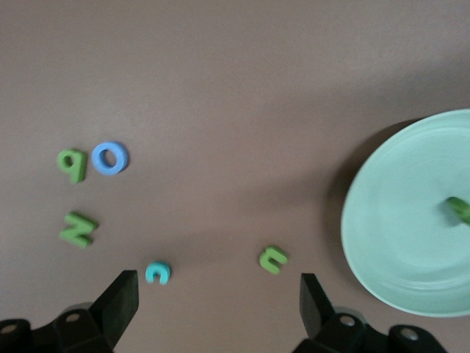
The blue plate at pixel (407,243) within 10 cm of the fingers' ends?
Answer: no
